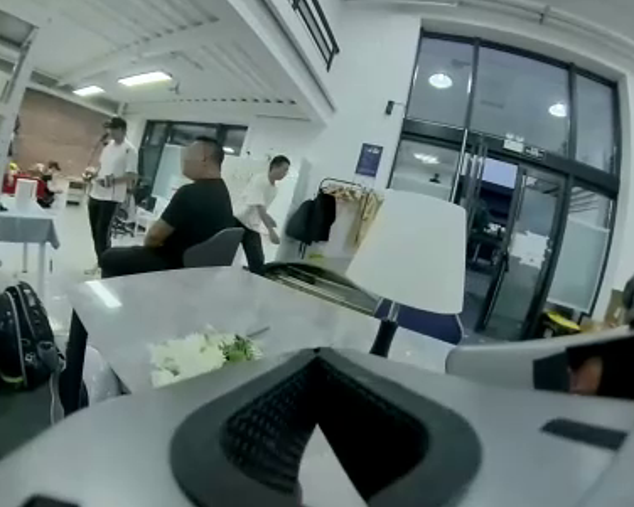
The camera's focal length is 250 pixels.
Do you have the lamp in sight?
Yes.
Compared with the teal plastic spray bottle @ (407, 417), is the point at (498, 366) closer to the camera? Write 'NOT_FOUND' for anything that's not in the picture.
NOT_FOUND
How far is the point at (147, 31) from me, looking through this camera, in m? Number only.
1.93
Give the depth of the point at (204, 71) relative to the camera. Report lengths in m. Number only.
2.86
